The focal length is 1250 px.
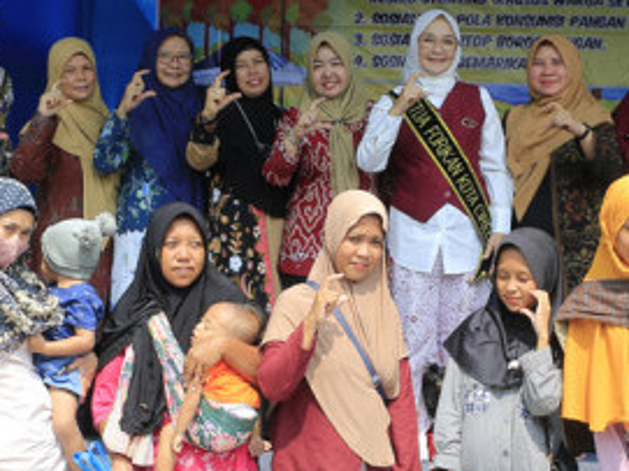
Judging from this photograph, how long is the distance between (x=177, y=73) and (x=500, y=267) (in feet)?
7.08

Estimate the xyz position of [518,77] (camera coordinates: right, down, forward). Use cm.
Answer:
(102, -79, 624)

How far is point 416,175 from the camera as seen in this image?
4.74 m

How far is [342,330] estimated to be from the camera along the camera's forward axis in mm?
3585

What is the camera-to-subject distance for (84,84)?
17.5 feet

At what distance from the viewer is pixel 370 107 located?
5049mm

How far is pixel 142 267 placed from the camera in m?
3.72

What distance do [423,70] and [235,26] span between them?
176cm

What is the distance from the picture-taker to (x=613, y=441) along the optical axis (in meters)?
3.48

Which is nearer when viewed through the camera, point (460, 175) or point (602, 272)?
point (602, 272)

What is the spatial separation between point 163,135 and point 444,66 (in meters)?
1.19

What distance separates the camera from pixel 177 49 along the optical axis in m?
5.21

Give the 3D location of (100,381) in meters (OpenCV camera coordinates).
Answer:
(-0.64, 0.44, 3.75)

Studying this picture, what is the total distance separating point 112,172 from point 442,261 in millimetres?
1535

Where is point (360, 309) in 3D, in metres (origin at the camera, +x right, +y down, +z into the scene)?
(0.13, 0.21, 3.60)

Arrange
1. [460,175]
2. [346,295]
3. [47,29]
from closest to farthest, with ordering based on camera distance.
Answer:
[346,295]
[460,175]
[47,29]

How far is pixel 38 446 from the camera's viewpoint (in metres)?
3.60

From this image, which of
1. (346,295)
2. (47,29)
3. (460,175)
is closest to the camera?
(346,295)

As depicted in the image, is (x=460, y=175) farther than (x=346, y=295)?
Yes

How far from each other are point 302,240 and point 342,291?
159 cm

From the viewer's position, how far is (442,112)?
4.79 meters

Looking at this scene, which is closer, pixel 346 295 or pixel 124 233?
pixel 346 295

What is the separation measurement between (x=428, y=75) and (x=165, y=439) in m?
1.95
